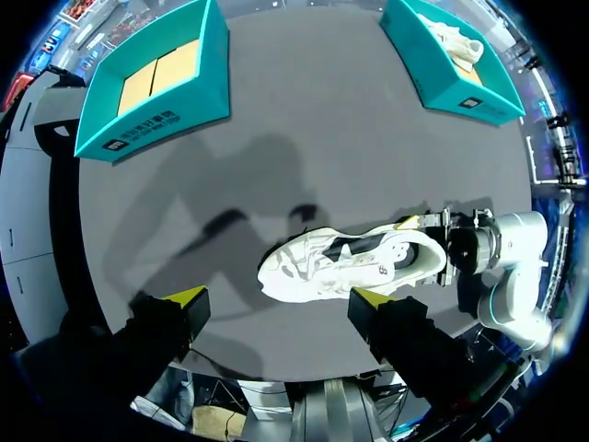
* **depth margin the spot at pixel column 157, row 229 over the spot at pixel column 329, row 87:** 4.7 centimetres.
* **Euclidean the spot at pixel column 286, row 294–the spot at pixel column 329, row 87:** 38.0 centimetres.
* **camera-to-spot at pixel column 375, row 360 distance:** 34.9 centimetres.
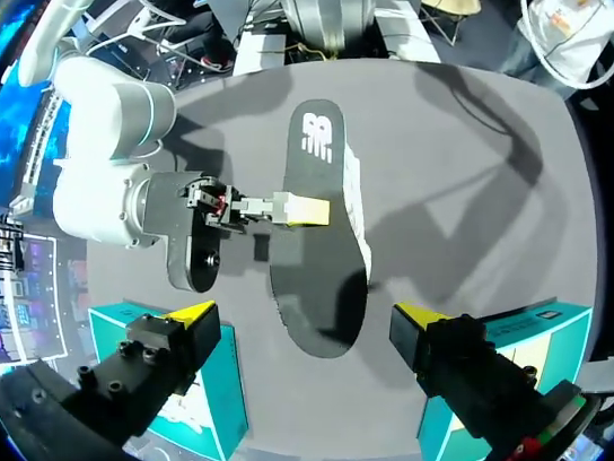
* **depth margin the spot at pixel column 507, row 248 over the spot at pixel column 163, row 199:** 17.8 centimetres.
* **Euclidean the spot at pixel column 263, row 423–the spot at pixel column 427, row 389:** 54.7 centimetres.
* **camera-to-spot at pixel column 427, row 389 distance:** 6.7 centimetres.
